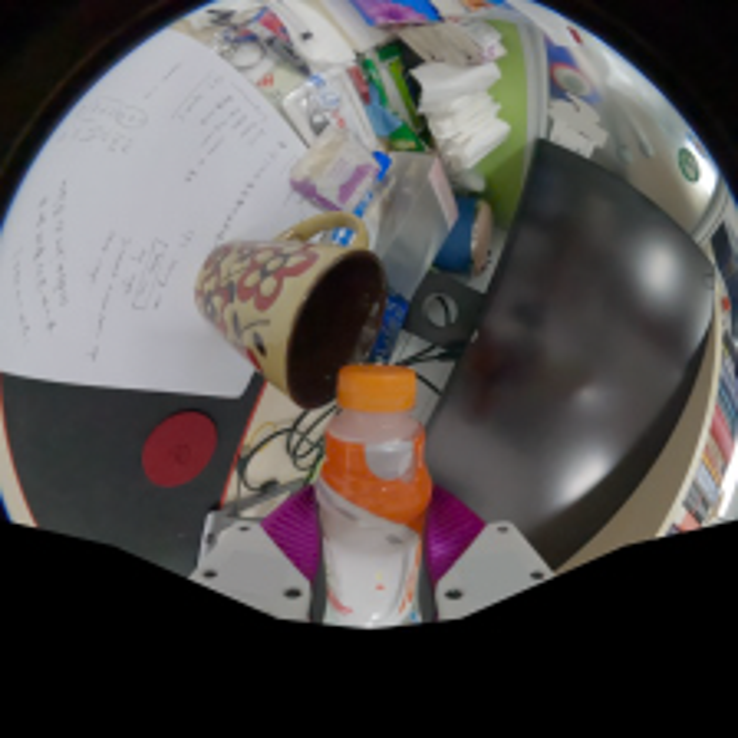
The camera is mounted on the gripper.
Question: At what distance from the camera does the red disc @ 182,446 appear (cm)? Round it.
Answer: Looks like 28 cm.

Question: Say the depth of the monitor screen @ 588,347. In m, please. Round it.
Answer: Looks like 0.31 m.

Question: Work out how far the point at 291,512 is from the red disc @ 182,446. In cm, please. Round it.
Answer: Best guess: 26 cm.

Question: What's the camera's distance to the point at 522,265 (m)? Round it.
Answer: Close to 0.34 m.

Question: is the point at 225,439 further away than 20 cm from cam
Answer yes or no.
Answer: Yes

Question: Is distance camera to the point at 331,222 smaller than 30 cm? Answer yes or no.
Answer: Yes

